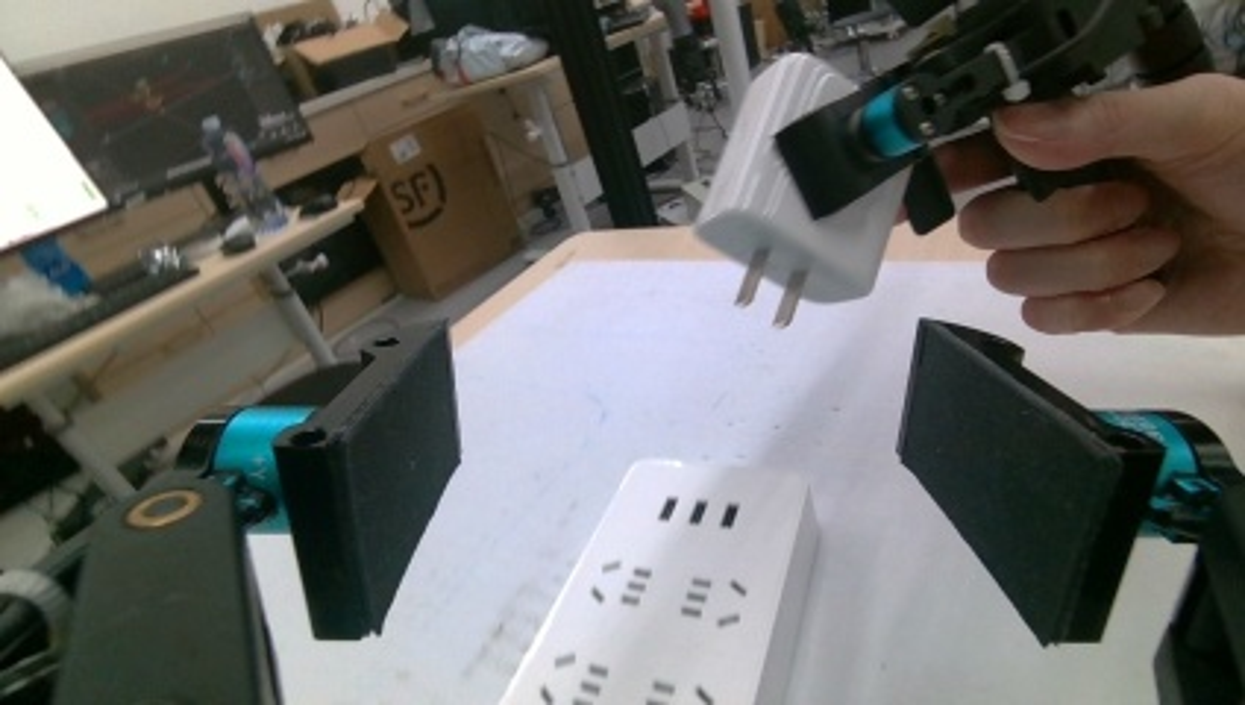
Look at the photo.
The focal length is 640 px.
Query: Does moving the white power strip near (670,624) to where the cardboard box near (438,218) is mean moving it farther from the camera or closer to the camera?
Result: farther
Query: In the frame, which way do you look from the cardboard box near (438,218) to find the white power strip: down or up?
Result: down
Query: which way does the white power strip need to move to get to the cardboard box near (438,218)? left or right?
Result: left
Query: Is the cardboard box near (438,218) too big across to fit between gripper fingers set to 0.8 m? Answer yes or no.
Result: no
